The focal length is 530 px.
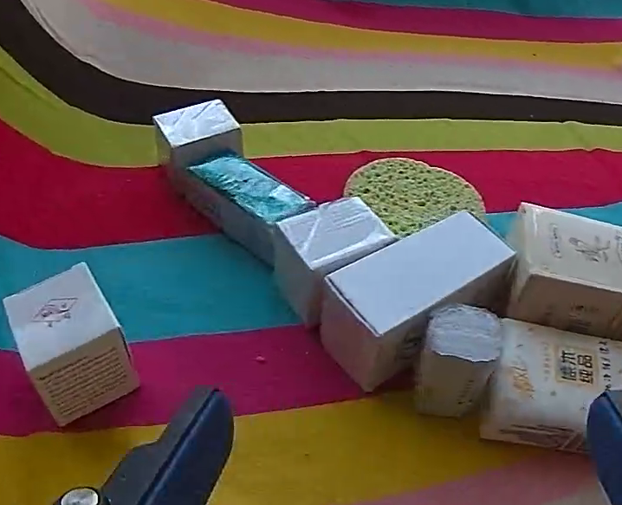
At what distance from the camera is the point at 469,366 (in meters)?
0.186

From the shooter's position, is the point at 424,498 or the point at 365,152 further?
the point at 365,152

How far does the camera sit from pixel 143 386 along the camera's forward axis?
218mm

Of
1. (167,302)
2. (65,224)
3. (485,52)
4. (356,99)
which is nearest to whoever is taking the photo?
(167,302)

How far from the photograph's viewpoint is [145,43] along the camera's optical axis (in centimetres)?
39.2

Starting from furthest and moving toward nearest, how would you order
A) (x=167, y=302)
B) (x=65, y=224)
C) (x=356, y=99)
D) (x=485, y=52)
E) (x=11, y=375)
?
(x=485, y=52)
(x=356, y=99)
(x=65, y=224)
(x=167, y=302)
(x=11, y=375)

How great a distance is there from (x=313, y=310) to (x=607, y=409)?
0.151 meters

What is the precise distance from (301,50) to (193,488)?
421 mm

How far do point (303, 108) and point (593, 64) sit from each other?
1.222 ft

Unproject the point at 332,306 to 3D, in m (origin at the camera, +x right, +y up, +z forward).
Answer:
(0.008, -0.022, 0.215)

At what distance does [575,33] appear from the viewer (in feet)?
1.813

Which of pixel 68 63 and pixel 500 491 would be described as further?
pixel 68 63

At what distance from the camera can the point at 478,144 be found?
0.369 meters

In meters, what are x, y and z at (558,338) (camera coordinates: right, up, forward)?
(0.106, -0.038, 0.212)

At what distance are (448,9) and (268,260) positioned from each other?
420 millimetres

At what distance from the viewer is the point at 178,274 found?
0.263 metres

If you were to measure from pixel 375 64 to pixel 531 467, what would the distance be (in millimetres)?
362

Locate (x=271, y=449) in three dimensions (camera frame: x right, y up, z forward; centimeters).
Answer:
(-1.8, -7.8, 20.2)

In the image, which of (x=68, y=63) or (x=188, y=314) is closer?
(x=188, y=314)

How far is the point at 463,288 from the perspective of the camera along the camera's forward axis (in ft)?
0.698

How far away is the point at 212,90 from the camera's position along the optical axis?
38.9 cm

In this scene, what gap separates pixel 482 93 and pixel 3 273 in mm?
389

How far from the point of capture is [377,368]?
21.0 cm
